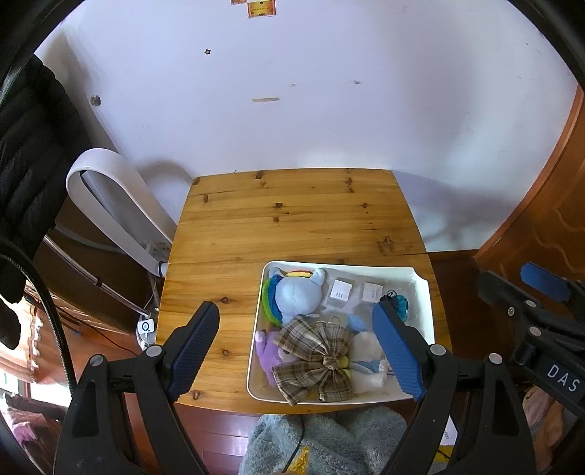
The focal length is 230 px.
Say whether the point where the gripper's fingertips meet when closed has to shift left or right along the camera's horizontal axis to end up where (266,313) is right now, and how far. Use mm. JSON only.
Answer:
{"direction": "left", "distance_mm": 46}

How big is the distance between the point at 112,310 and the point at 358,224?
1.038 m

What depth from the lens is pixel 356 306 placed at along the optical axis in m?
0.399

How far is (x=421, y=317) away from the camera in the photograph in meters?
0.348

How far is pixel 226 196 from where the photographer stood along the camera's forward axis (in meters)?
0.626

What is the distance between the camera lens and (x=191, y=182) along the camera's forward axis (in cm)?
69.6

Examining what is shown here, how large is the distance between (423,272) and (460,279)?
92.2cm

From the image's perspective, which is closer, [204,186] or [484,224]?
[204,186]

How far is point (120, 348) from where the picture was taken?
0.877m

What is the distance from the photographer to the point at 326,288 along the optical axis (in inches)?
15.50

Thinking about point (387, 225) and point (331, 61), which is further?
point (387, 225)

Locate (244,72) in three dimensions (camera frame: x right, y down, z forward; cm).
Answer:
(-11.7, -41.3, 40.7)

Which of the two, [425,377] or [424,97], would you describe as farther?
[424,97]

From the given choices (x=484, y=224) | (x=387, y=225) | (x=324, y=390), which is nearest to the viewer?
(x=324, y=390)

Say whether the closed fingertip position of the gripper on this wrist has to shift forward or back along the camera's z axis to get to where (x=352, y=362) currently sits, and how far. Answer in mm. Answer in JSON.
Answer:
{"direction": "forward", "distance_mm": 185}

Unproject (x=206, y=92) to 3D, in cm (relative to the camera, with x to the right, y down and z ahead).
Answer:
(-22.6, -39.5, 44.9)

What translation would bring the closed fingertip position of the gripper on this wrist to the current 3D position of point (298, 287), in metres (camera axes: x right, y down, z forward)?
(0.008, 0.037, 0.238)

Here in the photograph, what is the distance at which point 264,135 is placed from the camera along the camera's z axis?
562 mm

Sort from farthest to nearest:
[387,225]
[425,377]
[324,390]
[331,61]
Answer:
1. [387,225]
2. [331,61]
3. [324,390]
4. [425,377]

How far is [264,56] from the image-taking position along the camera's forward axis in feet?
1.210

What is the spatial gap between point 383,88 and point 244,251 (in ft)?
1.762

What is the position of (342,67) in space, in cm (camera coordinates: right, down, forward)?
(10.9, -39.9, 37.6)

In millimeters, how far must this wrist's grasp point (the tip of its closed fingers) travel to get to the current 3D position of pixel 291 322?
225

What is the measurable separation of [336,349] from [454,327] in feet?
3.501

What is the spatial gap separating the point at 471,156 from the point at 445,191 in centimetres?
18.9

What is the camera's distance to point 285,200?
0.604 m

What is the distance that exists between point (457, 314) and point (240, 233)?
1214 mm
